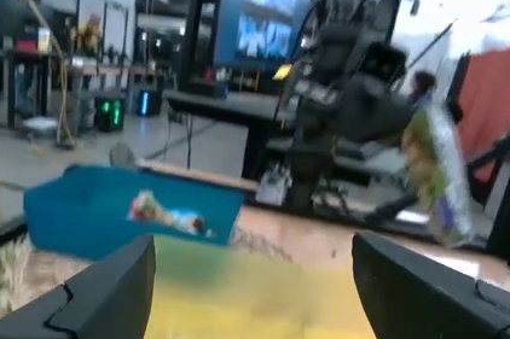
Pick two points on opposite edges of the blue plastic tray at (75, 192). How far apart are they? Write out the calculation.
Real size ≈ 29.2 cm
Edges: (25, 213), (237, 213)
Size in the image = 237 − 25 = 212 px
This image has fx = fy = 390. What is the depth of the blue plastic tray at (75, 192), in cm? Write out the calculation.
Distance from the camera = focal length × real size ÷ size in the image = 390 × 29.2 ÷ 212 = 53.7 cm
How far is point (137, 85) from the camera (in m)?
5.691
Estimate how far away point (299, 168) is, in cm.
74.7
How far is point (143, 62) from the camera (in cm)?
550.6
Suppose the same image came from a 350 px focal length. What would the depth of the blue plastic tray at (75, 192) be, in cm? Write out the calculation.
Distance from the camera = focal length × real size ÷ size in the image = 350 × 29.2 ÷ 212 = 48.2 cm
